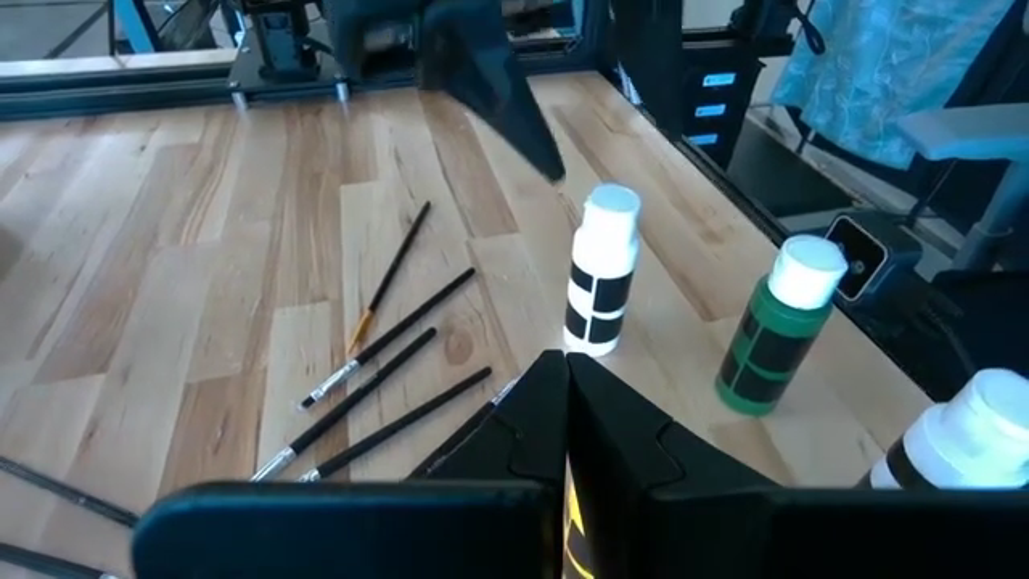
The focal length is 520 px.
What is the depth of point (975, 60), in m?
1.65
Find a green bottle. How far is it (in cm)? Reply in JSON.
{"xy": [788, 312], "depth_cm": 23.2}
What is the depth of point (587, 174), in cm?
46.2
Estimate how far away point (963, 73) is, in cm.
167.9
